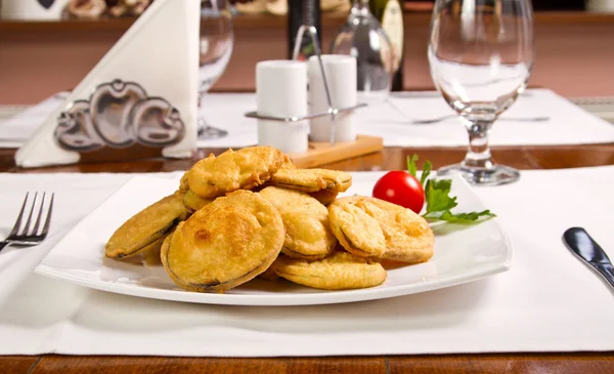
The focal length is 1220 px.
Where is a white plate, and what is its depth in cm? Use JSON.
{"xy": [154, 283], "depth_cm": 69.0}
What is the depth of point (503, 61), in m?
0.934
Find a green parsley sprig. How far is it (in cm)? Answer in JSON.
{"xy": [441, 198], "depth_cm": 79.6}
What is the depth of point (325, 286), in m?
0.657
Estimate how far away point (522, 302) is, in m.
0.675
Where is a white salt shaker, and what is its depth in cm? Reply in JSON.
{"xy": [282, 104], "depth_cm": 100.8}
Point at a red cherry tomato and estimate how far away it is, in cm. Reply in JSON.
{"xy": [400, 190], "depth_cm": 82.0}
